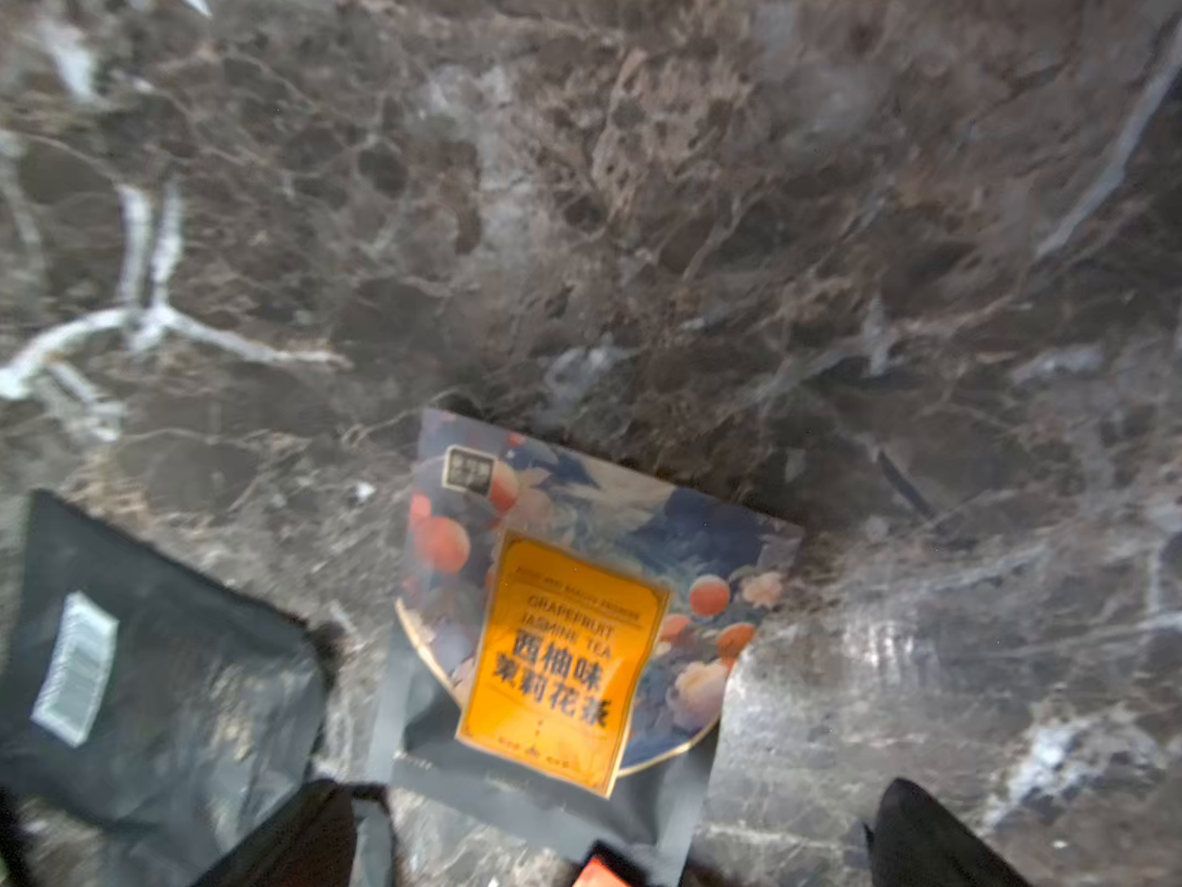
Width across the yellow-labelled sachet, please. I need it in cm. 3.7
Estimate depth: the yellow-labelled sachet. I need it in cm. 12.2
